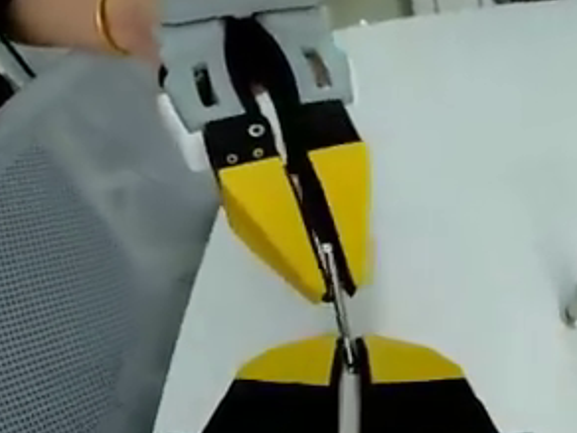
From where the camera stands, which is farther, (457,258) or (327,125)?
(457,258)

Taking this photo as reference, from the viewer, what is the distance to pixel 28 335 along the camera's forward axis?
22.6 cm

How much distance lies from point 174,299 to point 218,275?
0.072 m

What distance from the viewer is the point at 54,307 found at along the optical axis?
9.60 inches

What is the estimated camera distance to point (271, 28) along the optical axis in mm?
167

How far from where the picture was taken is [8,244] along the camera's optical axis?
224mm

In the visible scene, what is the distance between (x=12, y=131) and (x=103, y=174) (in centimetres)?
7.8

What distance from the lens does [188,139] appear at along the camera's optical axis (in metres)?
0.140

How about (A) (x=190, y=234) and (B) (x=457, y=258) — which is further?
(A) (x=190, y=234)

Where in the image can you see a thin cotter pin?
[334, 295]

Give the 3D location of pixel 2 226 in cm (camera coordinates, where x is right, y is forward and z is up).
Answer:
(-18.2, 22.3, -1.4)

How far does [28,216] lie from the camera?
0.783 ft

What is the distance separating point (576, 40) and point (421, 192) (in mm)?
284

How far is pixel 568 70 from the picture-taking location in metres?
0.317

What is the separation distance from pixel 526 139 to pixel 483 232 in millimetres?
98

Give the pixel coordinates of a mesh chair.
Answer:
[4, 319]

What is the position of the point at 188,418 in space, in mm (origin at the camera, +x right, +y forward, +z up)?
(-58, 214, -115)

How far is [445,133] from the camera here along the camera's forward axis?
1.023 feet

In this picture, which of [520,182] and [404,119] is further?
[404,119]
